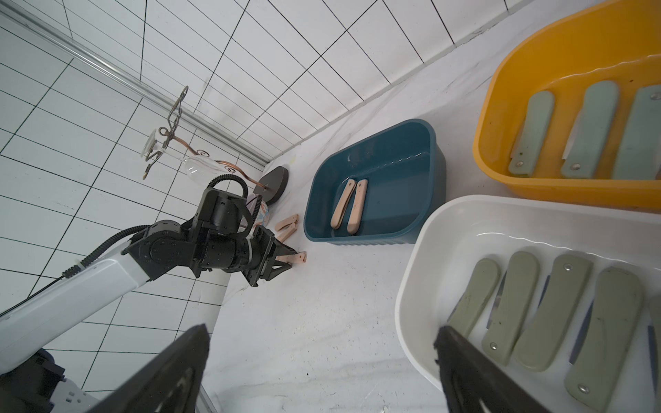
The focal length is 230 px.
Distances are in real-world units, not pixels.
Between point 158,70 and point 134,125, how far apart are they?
0.179 metres

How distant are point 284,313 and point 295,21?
555 mm

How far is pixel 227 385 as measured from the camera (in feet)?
1.823

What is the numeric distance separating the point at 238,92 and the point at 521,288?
72.1 centimetres

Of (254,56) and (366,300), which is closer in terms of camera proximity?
(366,300)

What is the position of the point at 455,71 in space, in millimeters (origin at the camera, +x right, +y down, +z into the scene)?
(223, -208, 381)

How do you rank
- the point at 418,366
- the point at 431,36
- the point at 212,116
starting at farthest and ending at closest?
the point at 212,116
the point at 431,36
the point at 418,366

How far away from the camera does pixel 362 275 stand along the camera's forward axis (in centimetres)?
37.3

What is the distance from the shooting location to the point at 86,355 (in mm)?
574

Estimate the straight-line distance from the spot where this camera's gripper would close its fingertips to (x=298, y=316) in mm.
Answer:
390

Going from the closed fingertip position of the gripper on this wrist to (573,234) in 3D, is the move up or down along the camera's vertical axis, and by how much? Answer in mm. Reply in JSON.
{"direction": "up", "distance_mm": 29}

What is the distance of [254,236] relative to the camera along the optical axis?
47.4 centimetres

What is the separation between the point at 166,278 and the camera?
70.6 cm

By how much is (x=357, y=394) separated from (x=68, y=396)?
41.3cm

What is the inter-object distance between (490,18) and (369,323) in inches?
19.35

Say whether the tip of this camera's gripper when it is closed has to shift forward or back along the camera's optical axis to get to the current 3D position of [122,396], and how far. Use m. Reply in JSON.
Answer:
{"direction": "back", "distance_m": 0.034}

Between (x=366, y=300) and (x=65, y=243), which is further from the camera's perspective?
(x=65, y=243)

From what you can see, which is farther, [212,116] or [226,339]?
[212,116]

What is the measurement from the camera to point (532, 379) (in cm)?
19.3

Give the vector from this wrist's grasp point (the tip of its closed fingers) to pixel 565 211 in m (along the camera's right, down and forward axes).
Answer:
(0.185, -0.047, 0.080)

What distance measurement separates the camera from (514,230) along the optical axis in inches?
9.15

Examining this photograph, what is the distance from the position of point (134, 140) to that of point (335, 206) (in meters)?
0.668

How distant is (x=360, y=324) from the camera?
13.52 inches

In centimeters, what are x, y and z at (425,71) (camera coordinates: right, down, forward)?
(19.6, -23.5, 43.2)

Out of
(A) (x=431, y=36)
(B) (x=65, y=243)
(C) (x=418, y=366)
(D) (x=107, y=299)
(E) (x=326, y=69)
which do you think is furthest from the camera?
(B) (x=65, y=243)

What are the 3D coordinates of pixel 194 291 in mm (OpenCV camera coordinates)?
(-409, 256, 749)

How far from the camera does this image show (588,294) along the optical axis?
0.617 feet
